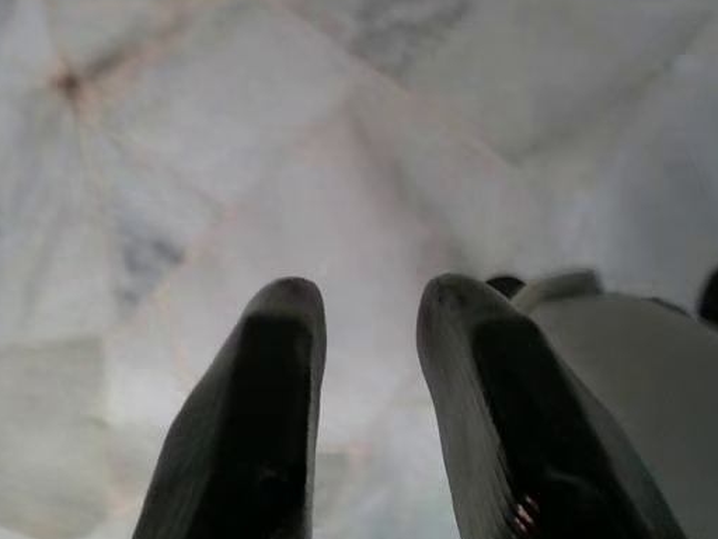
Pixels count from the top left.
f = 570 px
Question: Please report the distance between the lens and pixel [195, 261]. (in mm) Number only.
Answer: 671

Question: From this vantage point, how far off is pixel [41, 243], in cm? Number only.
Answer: 71.1

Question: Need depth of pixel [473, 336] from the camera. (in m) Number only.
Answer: 0.074

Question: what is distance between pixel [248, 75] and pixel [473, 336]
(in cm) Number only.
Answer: 63.8

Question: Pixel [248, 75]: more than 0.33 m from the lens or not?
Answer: Yes

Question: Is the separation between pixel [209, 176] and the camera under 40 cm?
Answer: No

